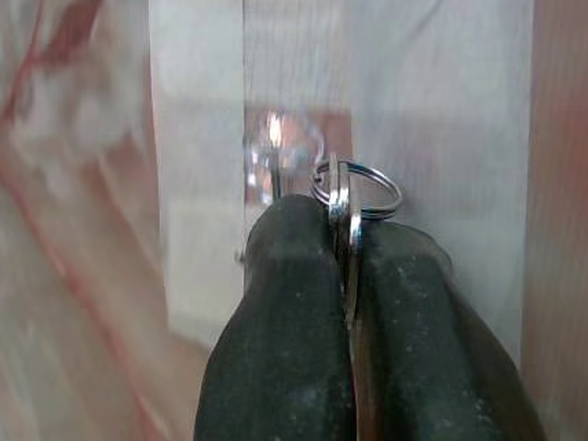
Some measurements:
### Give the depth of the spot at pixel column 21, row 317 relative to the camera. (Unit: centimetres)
Estimated at 24.0 cm.

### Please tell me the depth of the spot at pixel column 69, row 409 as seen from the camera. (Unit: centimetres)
22.9 cm.

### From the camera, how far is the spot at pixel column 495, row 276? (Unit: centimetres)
10.0 cm.

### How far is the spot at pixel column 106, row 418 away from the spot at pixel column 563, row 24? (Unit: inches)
approx 7.7 in

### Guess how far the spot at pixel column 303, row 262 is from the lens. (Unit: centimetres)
7.7 cm from the camera.

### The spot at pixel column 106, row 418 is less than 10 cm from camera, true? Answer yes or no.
no

